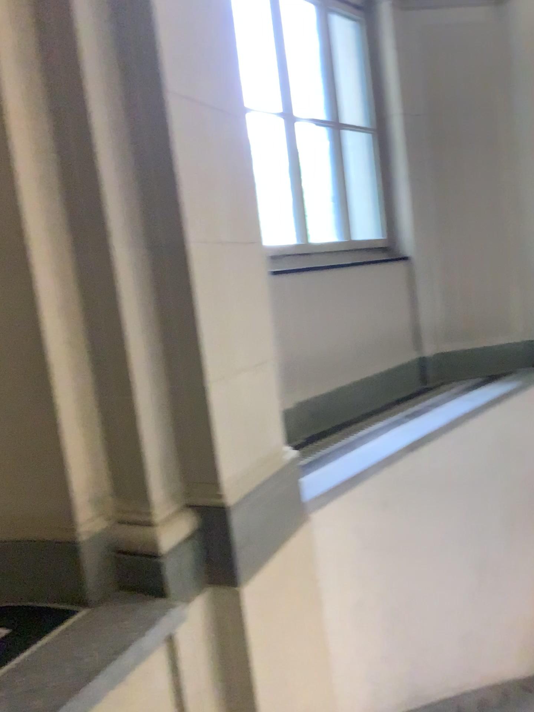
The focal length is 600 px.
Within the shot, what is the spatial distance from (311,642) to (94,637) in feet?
3.92

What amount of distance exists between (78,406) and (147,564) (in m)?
0.60

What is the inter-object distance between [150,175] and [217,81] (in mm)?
561

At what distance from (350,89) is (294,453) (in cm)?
309

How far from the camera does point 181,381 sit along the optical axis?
2186mm

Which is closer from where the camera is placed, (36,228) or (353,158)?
(36,228)

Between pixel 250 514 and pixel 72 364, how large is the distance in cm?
88

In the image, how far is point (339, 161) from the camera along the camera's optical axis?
4.49 metres

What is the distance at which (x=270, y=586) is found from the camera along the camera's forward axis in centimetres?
240

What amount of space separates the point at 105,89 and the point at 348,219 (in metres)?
2.76

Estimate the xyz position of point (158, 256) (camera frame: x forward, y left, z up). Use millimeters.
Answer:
(2137, 393, 352)

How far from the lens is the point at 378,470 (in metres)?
3.28

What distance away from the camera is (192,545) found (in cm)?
219

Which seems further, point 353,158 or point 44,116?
point 353,158

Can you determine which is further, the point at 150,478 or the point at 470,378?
the point at 470,378

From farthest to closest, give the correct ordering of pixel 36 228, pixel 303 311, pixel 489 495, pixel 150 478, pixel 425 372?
pixel 425 372
pixel 489 495
pixel 303 311
pixel 150 478
pixel 36 228

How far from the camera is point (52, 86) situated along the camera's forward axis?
1994 mm

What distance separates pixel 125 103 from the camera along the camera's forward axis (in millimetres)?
2092

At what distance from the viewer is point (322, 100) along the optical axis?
14.3ft

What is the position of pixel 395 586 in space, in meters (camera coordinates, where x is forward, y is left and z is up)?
(3.46, -0.74, -1.35)

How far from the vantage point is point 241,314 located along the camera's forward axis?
242 centimetres

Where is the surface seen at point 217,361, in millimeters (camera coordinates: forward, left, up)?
(2246, 193, -29)

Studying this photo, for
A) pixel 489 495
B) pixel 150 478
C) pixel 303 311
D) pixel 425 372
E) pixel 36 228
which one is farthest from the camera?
pixel 425 372
